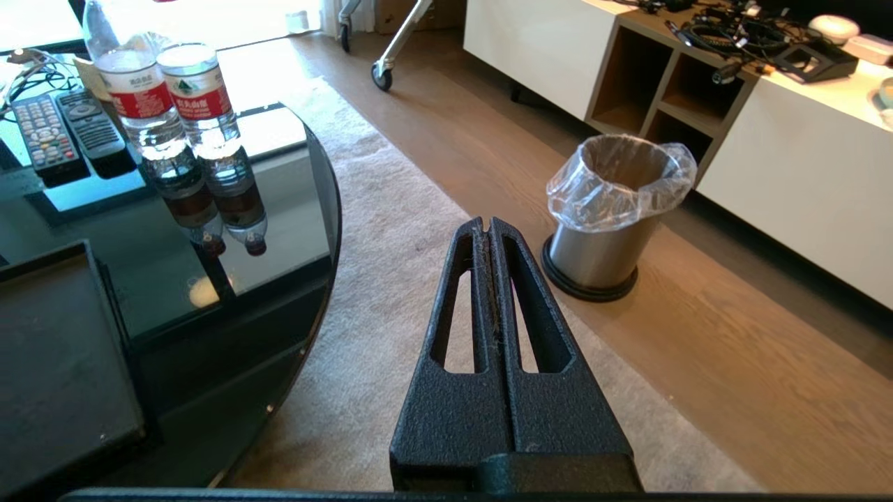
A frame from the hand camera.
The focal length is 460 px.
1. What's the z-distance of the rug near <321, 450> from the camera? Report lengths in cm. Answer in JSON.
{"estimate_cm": 78.2}
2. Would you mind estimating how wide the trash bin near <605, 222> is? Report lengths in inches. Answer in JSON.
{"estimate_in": 8.9}
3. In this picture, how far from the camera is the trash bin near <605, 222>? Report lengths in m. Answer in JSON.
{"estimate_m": 0.795}
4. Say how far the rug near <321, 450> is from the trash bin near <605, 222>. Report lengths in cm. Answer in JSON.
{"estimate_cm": 63.1}
